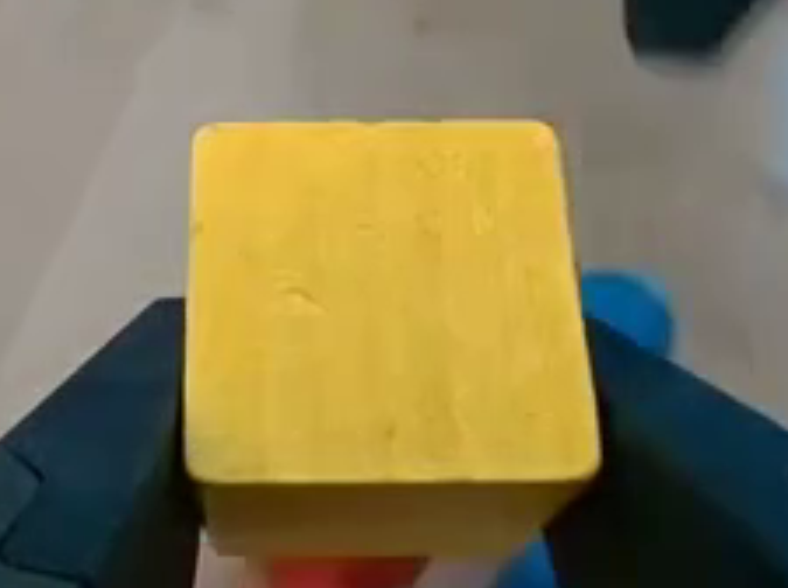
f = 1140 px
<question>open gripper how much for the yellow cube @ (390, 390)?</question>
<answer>2.9 cm</answer>
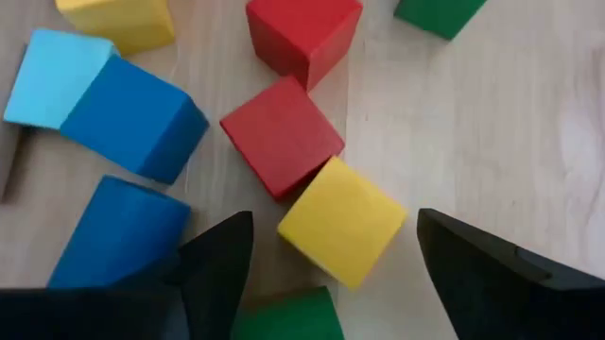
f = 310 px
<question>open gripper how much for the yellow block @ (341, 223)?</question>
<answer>2.9 cm</answer>
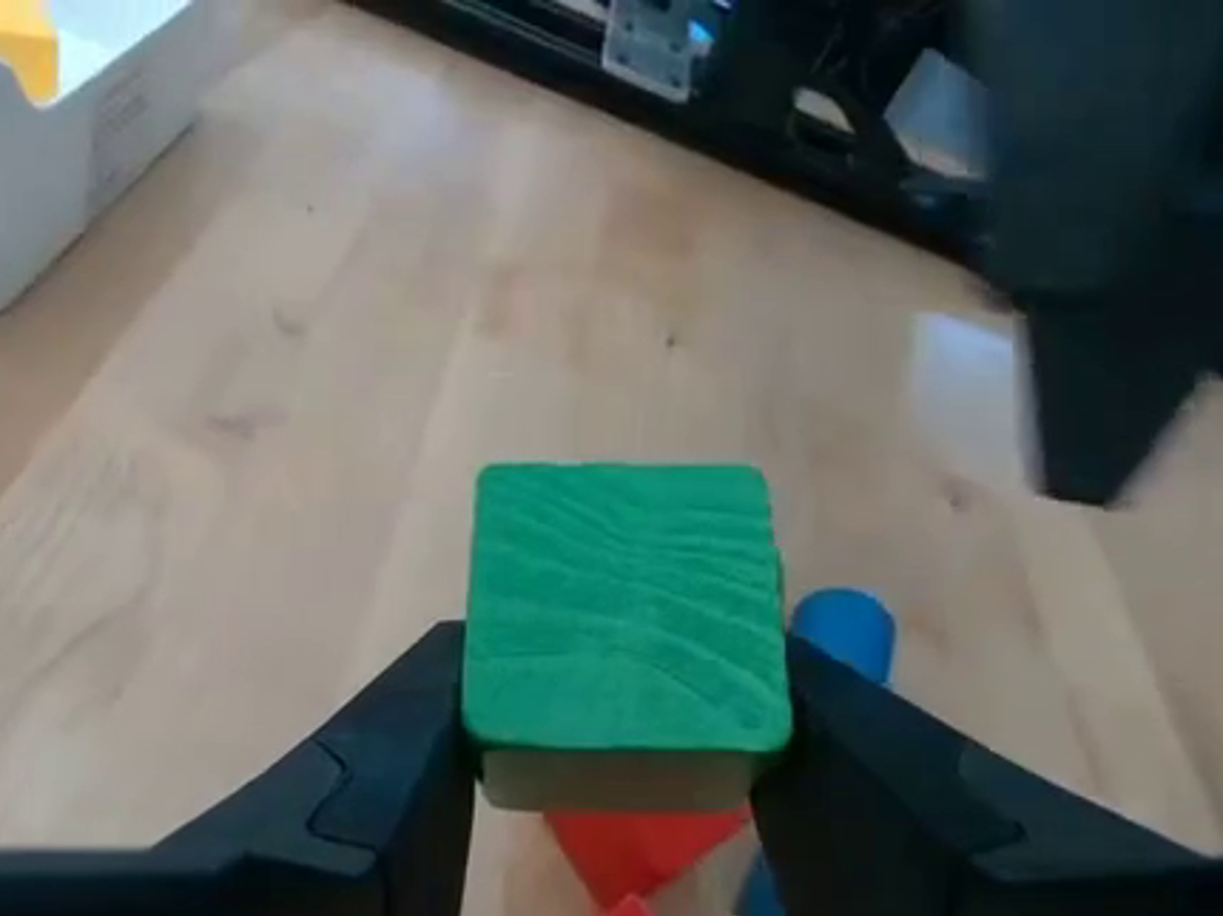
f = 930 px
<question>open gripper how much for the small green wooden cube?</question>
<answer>3.0 cm</answer>
